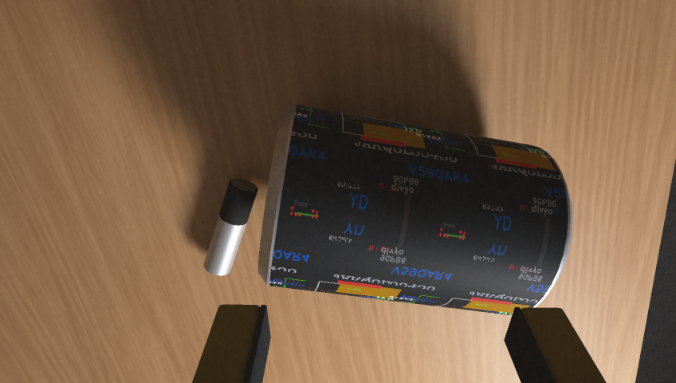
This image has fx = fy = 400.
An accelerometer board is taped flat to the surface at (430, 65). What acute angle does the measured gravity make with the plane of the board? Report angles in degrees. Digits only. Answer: 90
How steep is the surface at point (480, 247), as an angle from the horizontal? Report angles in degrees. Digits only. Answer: 9
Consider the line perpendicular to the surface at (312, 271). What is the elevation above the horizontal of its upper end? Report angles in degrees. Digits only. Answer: 69
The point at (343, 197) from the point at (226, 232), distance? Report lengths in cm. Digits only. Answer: 9
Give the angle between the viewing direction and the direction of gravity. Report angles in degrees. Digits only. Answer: 23
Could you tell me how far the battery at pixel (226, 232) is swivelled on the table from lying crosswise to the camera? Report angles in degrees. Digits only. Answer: 69
